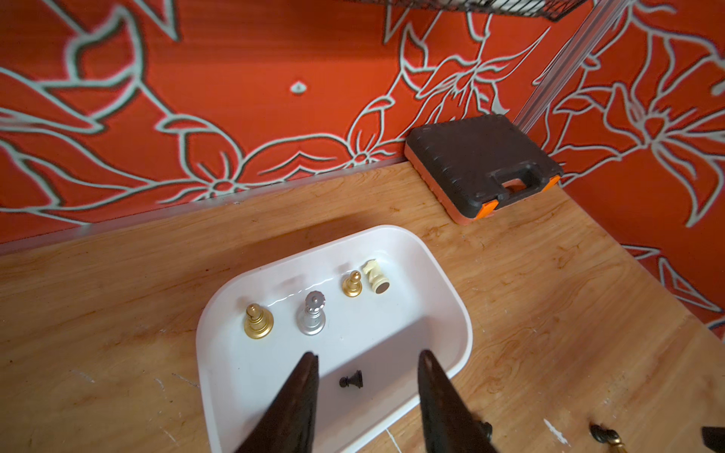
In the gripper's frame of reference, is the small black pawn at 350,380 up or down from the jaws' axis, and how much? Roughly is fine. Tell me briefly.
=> 7 in down in the tool frame.
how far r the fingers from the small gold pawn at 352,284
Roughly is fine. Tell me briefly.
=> Around 8 in, I'd say.
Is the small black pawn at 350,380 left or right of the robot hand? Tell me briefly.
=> Easy: left.
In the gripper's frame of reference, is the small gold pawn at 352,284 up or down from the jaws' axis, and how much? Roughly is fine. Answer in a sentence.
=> In the gripper's frame, the vertical correction needed to align with the small gold pawn at 352,284 is 5 in down.
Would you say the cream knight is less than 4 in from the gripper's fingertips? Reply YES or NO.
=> NO
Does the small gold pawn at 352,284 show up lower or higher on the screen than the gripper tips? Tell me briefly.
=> The small gold pawn at 352,284 is higher in the image.
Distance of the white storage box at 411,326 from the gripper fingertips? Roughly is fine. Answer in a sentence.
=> The fingertips are 9 in from the white storage box.
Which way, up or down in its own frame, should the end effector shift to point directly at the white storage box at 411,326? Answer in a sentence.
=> In the gripper frame, pointing straight at the white storage box at 411,326 requires the gripper to move down.
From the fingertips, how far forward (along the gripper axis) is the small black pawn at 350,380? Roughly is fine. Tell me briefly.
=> Close to 4 in.
